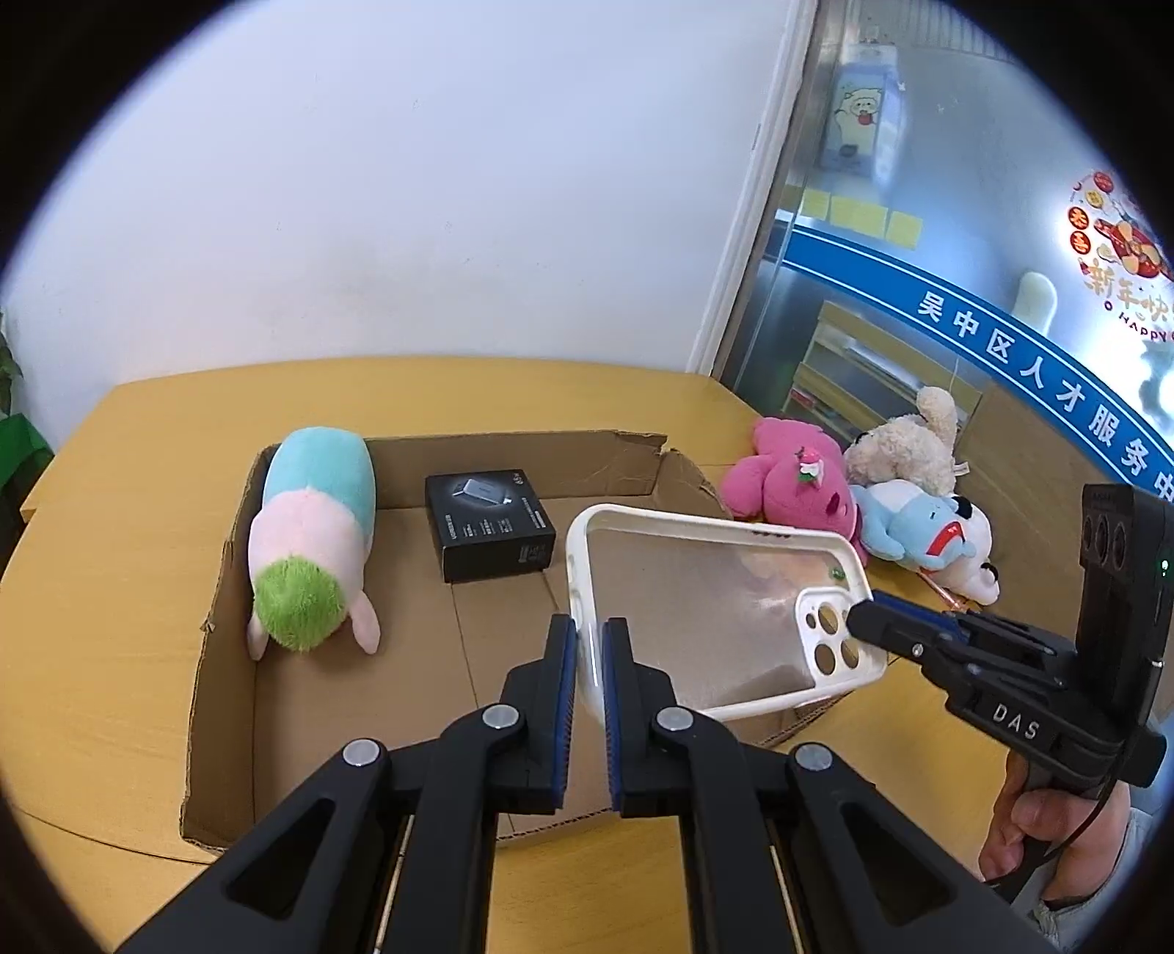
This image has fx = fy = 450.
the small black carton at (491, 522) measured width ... 10.1 centimetres
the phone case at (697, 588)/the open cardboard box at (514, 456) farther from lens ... the open cardboard box
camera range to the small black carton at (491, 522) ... 38.1 centimetres
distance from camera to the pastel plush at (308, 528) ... 25.4 centimetres
